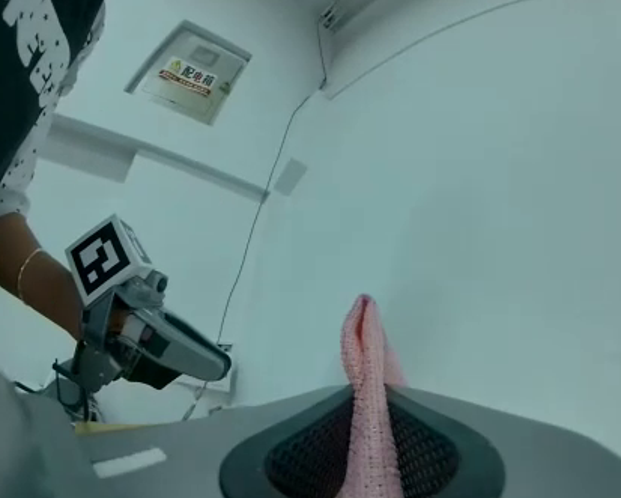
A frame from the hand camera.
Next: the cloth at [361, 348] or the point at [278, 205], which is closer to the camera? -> the cloth at [361, 348]
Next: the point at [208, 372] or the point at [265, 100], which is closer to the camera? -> the point at [208, 372]
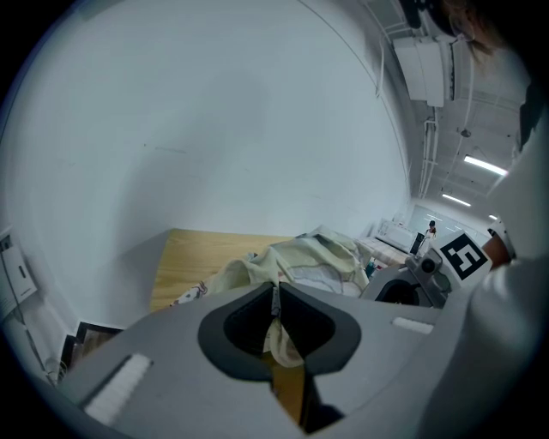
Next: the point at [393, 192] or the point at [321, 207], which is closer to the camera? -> the point at [321, 207]
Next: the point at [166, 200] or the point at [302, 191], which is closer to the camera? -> the point at [166, 200]
